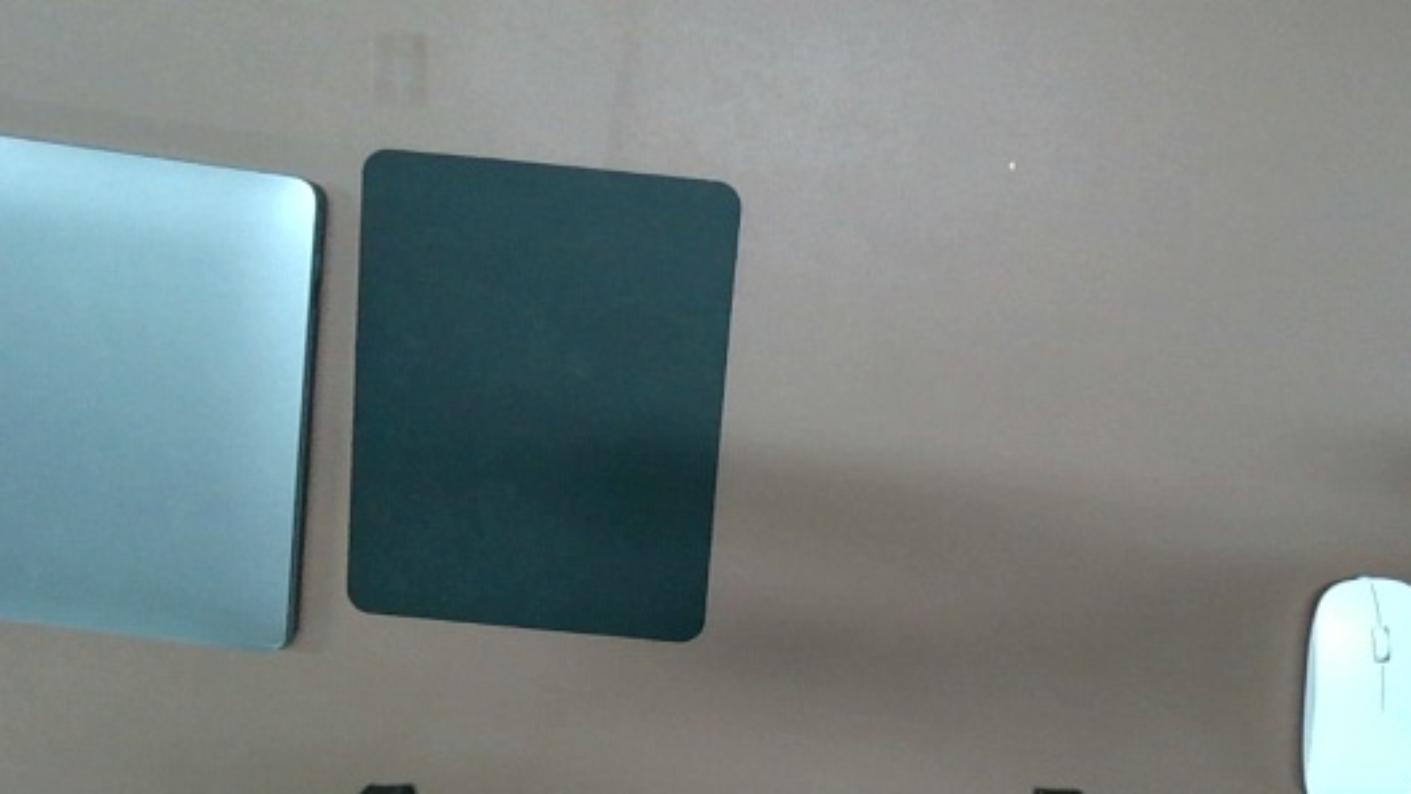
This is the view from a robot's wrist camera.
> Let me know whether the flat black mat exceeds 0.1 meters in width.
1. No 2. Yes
2.
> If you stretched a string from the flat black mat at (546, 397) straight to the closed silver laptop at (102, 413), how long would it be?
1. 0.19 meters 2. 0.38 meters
1.
